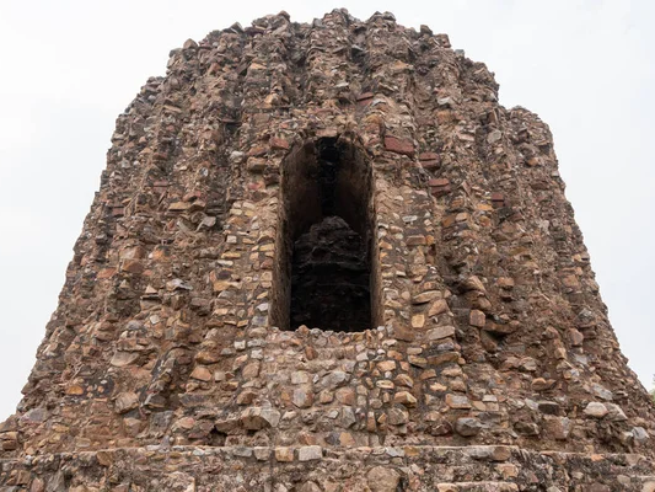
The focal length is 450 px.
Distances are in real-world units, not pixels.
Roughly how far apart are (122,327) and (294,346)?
2.60 meters

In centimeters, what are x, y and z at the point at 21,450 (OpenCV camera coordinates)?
(-388, 260, 580)

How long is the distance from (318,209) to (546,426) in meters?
5.54

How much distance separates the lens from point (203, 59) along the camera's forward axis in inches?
357

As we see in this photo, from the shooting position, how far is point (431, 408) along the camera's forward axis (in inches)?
196

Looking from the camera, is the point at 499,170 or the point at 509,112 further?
the point at 509,112

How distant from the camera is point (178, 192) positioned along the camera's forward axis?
7329 mm

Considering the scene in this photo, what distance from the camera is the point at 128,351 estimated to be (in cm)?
585

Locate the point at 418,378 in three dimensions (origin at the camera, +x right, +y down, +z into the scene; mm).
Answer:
(1050, 1524, 5243)

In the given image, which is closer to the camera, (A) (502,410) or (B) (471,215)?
(A) (502,410)

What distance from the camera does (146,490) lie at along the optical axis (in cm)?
429

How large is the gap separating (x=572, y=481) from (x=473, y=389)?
129cm

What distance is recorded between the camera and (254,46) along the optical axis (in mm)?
8885

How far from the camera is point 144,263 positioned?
676 centimetres

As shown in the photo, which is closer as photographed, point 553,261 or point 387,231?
point 387,231

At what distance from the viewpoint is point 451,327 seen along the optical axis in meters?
5.48

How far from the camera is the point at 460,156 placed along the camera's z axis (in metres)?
7.59

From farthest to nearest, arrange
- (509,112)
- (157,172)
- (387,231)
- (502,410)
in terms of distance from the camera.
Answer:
(509,112) > (157,172) > (387,231) > (502,410)

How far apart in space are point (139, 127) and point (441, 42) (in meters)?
6.49

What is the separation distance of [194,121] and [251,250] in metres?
3.26

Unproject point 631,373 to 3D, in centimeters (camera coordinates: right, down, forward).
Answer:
(498, 209, 743)

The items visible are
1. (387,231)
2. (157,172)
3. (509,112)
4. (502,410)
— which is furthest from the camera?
(509,112)

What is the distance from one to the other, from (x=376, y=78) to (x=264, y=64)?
213 centimetres
